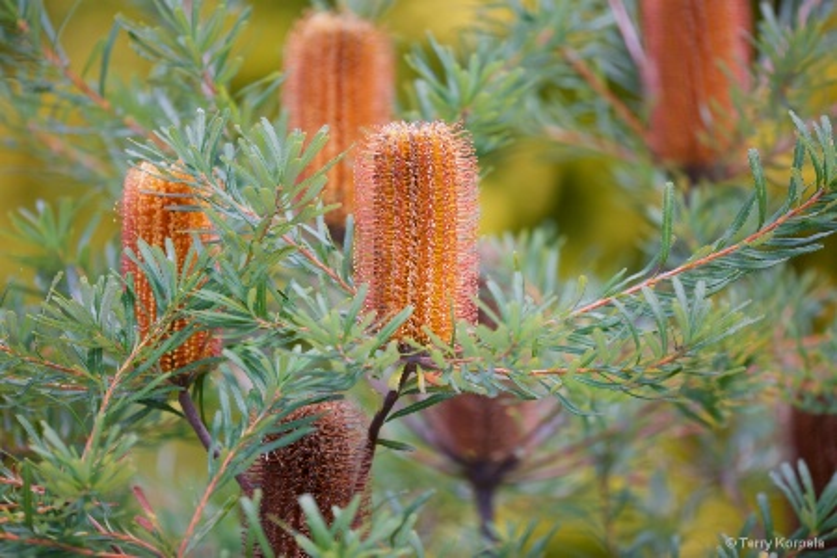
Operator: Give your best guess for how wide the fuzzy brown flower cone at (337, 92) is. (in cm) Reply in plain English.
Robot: A grasp on the fuzzy brown flower cone at (337, 92) requires a jaw opening of about 6.7 centimetres.
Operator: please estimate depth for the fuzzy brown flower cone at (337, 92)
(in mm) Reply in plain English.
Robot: The fuzzy brown flower cone at (337, 92) lies at roughly 953 millimetres from the camera.
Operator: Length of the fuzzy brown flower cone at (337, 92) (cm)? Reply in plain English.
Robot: The overall length of the fuzzy brown flower cone at (337, 92) works out to 13.5 centimetres.
